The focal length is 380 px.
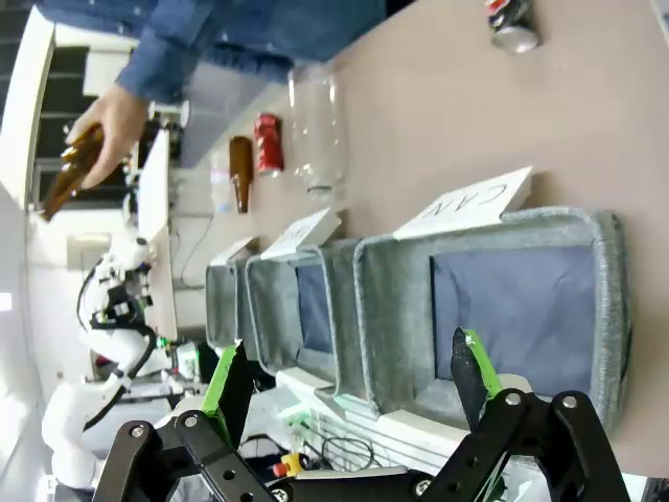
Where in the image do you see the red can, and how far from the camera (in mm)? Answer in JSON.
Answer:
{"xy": [269, 144], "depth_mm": 768}

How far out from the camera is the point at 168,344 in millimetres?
2037

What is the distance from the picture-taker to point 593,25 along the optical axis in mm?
268

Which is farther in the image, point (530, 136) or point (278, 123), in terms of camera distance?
point (278, 123)

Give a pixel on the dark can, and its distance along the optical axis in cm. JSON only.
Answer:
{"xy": [511, 26], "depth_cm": 30.2}

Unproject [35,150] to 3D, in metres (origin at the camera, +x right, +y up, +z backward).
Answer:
(-4.139, 1.505, -3.920)

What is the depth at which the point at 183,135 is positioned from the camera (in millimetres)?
4551

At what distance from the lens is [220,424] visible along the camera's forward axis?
0.10m

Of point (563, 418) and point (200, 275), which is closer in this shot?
point (563, 418)

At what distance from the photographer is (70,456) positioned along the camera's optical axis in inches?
24.57

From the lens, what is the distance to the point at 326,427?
93.3 cm

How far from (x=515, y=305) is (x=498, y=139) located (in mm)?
186

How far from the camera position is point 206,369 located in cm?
190.6

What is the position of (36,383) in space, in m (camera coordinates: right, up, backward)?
(-3.949, -1.644, -3.711)

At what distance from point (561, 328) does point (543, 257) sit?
0.08 metres

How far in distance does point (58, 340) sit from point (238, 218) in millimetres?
4843

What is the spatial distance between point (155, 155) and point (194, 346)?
3.960ft

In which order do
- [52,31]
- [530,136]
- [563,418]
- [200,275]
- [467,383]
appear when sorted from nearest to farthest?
[563,418], [467,383], [530,136], [200,275], [52,31]

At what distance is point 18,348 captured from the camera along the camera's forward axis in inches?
134.02
